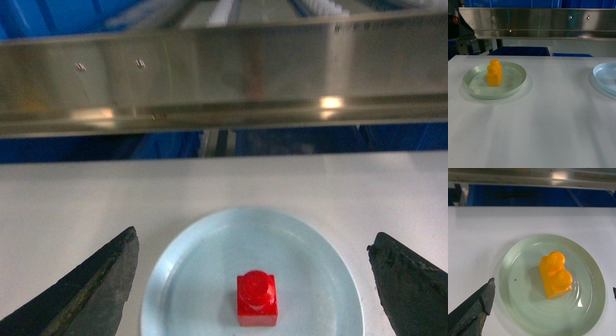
Question: the depth at the green plate at (526, 299)? Use inches. A rough figure will do. Number only.
Answer: 9

Question: I need to know which is nearer the camera, the surface at (503, 248) or the surface at (562, 304).
Answer: surface at (562, 304)

Question: Distance from camera to the surface at (602, 220) minus distance to the surface at (450, 319): what is it? Use inches. A rough figure will do. Number only.
Answer: 12

Question: In three-dimensional space, how far apart are the surface at (519, 266) and the surface at (450, 319)? Use inches. A rough figure will do. Number only.
Answer: 8

Question: Camera distance of the yellow block at (555, 274)? Use inches. A rough figure will do. Number only.
Answer: 8

